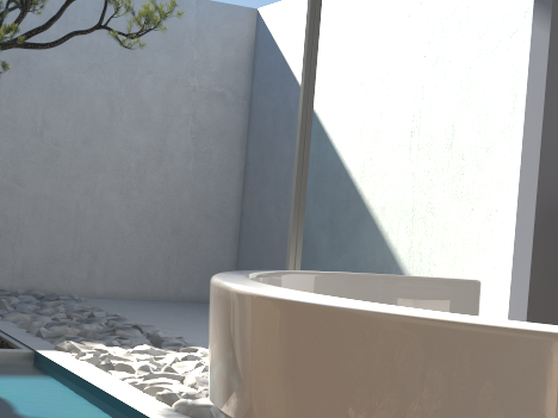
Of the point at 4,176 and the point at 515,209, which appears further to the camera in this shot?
the point at 4,176

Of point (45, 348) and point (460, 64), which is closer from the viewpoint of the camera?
point (460, 64)

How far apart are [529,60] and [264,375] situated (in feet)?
9.96

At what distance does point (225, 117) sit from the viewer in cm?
970

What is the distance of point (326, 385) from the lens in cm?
92

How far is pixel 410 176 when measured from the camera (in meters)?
3.61

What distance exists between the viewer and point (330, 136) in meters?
3.46

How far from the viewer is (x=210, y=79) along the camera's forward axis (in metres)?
9.62

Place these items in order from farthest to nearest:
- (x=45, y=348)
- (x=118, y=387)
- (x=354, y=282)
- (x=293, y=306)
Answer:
1. (x=45, y=348)
2. (x=118, y=387)
3. (x=354, y=282)
4. (x=293, y=306)

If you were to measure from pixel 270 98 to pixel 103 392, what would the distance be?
17.3 feet

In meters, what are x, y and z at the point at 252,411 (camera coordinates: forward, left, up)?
(1.01, 0.03, -0.19)

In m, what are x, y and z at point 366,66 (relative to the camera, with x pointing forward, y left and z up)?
(3.52, -0.29, 0.48)

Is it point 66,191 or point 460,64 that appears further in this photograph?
point 66,191

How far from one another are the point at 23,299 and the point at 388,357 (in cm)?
759

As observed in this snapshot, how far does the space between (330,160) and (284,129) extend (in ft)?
18.7

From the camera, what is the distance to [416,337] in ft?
2.81

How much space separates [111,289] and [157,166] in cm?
118

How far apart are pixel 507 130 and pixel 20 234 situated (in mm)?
5908

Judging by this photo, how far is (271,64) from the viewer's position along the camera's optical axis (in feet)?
31.1

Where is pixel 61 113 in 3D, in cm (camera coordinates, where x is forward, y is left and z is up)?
(899, 186, 82)

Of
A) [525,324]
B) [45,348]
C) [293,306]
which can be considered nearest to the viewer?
[525,324]

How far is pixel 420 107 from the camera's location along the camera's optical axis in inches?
142

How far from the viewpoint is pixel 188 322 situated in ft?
25.4
